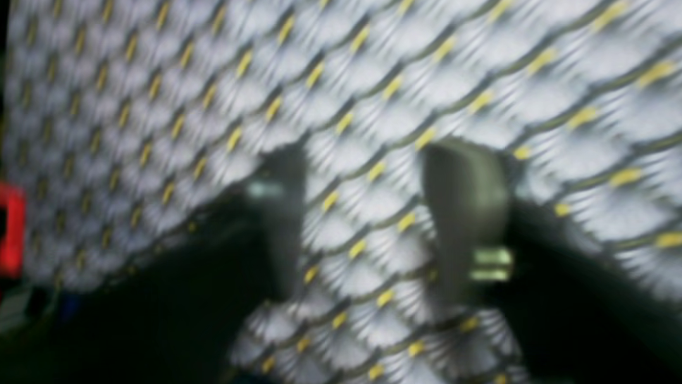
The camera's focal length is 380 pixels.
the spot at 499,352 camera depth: 16.2cm
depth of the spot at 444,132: 16.3cm
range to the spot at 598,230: 14.1cm
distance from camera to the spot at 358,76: 17.6cm
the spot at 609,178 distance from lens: 13.8cm
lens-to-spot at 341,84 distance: 17.9cm
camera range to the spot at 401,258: 17.6cm
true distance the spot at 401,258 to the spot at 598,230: 8.2cm
